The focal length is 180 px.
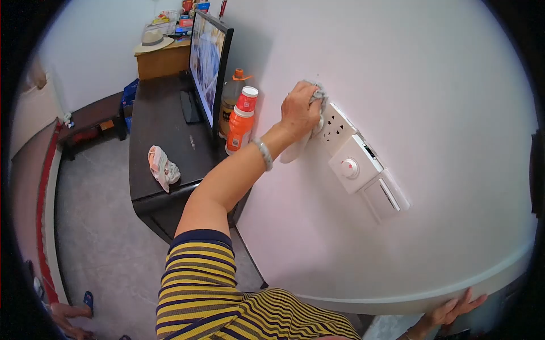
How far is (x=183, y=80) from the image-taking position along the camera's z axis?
0.922 m

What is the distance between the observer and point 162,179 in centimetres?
50.9

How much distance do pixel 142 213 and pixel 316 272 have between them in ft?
2.194

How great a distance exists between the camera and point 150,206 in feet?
1.609

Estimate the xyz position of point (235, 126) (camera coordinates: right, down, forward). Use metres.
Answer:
(-0.155, -0.167, 0.609)

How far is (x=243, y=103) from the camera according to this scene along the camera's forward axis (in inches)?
20.85

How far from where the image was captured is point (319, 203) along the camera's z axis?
0.442 meters

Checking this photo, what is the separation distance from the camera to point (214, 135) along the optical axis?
0.637 metres

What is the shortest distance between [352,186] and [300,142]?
15.5cm

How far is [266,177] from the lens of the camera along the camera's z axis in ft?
2.214

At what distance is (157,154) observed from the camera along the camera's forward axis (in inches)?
21.22

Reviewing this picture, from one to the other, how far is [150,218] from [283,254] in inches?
22.29

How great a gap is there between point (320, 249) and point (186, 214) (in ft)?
1.337

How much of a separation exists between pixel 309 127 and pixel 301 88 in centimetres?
8.3

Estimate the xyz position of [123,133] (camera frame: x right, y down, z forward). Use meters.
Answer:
(-1.392, -0.354, 1.090)

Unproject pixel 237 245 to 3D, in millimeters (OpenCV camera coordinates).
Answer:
(-314, 578, 1264)

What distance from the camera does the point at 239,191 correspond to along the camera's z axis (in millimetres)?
285
